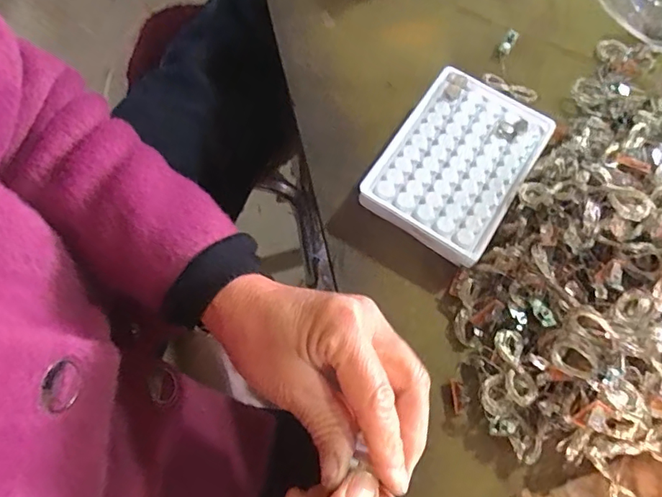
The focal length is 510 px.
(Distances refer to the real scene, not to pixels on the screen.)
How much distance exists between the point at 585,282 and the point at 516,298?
4.6 cm

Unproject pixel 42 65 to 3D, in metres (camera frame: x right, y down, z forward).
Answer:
(-0.185, -0.117, 0.336)

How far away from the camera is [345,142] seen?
40.1 centimetres

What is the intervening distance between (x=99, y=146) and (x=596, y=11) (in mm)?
421

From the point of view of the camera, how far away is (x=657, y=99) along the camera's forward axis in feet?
1.27

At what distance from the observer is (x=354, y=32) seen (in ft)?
1.45

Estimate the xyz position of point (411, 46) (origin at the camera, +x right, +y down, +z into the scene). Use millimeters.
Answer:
(69, -172, 432)

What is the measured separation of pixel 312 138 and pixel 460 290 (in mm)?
165

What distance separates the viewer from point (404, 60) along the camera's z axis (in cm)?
42.8

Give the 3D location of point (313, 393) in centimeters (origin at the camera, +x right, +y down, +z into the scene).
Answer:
(-0.9, 7.5, 26.9)

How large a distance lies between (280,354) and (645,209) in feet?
0.77

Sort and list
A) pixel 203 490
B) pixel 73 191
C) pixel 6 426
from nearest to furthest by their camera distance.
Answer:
pixel 6 426 < pixel 73 191 < pixel 203 490

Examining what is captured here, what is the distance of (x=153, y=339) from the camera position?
1.393 ft

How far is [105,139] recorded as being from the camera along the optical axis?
13.25 inches

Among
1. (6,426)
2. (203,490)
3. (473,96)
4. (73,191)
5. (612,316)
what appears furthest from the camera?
(203,490)

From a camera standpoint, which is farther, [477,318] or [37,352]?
[477,318]

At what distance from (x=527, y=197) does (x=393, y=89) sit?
5.67 inches

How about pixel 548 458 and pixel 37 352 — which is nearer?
pixel 37 352

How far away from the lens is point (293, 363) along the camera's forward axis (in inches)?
10.51

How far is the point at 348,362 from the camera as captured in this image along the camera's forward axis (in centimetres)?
25.9

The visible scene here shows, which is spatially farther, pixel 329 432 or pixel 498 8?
pixel 498 8

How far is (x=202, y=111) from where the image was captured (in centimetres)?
54.9

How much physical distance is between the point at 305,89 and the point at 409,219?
0.15m
